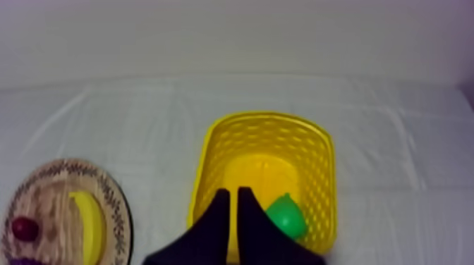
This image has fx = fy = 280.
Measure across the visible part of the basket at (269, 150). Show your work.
True size ≈ 18.0 cm
Edges: (194, 187), (335, 187)
Apparent size = 335 - 194 = 141 px
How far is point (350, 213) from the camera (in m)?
0.413
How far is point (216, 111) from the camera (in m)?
0.517
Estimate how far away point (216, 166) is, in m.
0.415
